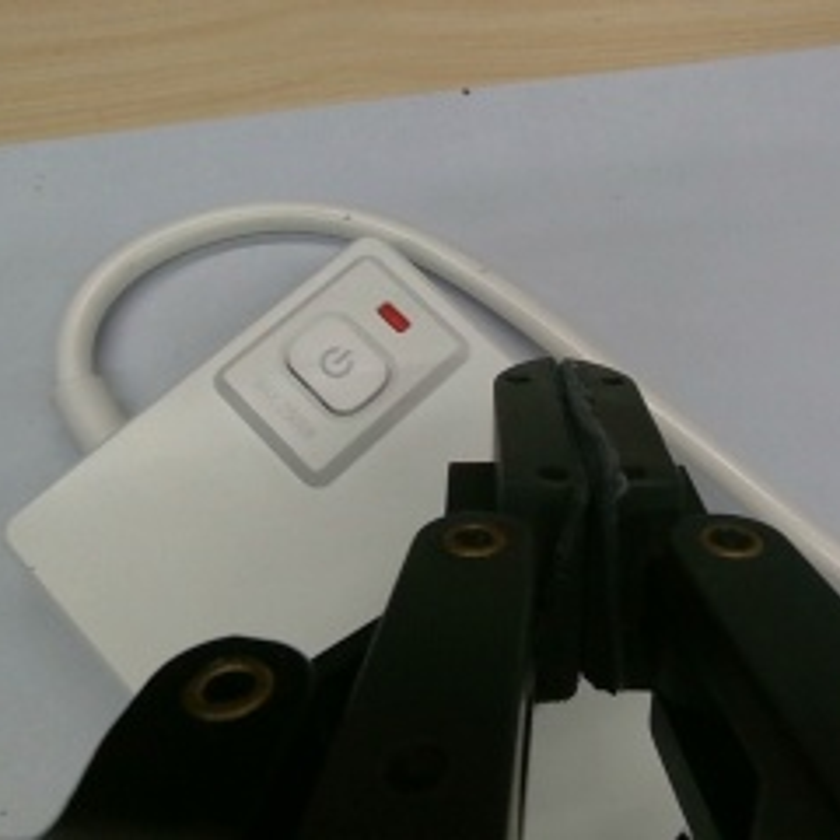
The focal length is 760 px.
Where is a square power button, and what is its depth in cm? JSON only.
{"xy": [330, 369], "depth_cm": 13.5}
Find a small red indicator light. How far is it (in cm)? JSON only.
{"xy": [400, 316], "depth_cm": 14.0}
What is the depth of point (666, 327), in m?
0.174
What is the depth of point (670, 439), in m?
0.150
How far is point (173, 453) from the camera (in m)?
0.131
